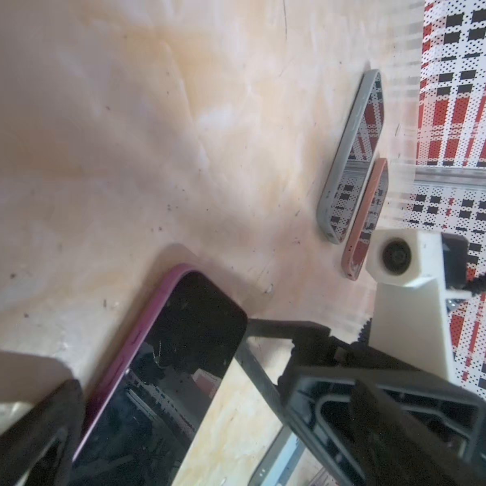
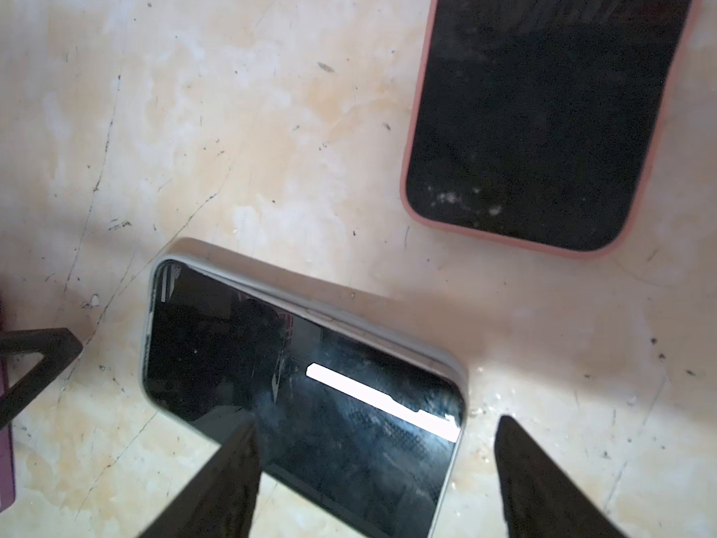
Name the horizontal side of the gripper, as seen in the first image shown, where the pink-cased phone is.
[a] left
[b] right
[a]

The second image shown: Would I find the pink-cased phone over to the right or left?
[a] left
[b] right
[b]

